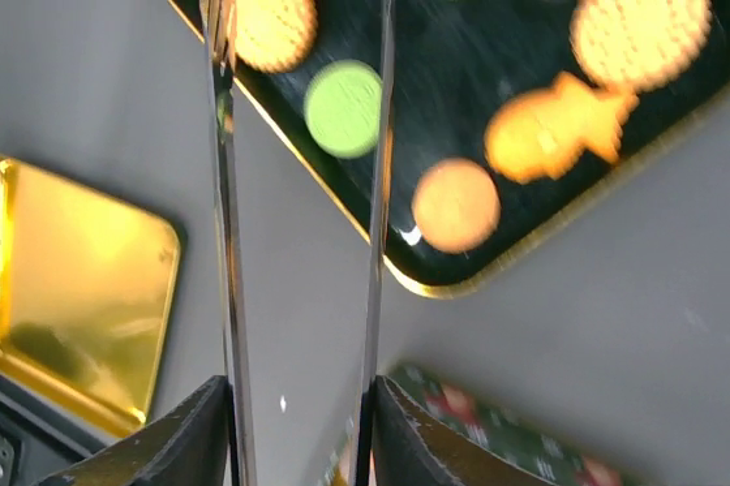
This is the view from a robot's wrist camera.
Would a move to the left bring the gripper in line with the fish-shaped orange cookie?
No

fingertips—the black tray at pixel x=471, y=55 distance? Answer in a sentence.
Measured at the fingertips, my distance to the black tray is 195 mm.

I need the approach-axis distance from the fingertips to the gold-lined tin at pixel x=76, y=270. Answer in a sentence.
Along the gripper's pointing direction, the gold-lined tin at pixel x=76, y=270 lies ahead of the fingertips by 188 mm.

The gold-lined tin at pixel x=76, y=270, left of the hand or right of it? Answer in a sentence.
Horizontally, the gold-lined tin at pixel x=76, y=270 is offset from the gripper to the left.

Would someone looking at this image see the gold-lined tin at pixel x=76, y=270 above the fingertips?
Yes.

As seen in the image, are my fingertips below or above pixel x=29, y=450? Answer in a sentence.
The fingertips appear above pixel x=29, y=450 in the image.

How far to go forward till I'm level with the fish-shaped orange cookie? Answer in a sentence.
For the fingertips to be even with the fish-shaped orange cookie, the arm must advance 131 mm.

